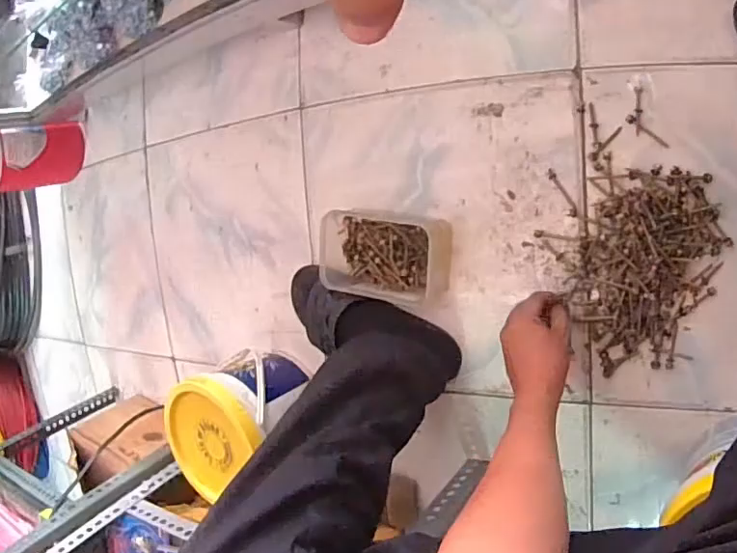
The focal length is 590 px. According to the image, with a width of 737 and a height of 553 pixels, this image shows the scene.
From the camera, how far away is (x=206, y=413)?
83.0cm

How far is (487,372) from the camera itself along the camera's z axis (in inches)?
29.73

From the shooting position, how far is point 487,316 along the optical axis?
73.1cm

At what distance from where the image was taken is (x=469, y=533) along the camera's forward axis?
0.383 meters

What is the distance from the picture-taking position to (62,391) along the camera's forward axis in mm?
1504

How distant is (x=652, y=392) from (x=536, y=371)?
17.9 cm

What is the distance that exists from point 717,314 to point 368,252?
17.22 inches

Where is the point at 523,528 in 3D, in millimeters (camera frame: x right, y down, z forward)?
(101, 177, 378)

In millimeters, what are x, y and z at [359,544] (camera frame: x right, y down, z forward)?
(-18, 218, 457)

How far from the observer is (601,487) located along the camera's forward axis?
27.22 inches

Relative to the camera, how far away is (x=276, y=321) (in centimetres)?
94.3

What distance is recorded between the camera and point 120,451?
99.5 cm

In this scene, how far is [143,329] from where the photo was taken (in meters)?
1.187

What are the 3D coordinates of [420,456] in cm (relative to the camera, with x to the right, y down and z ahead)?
(7.3, 27.7, 88.6)
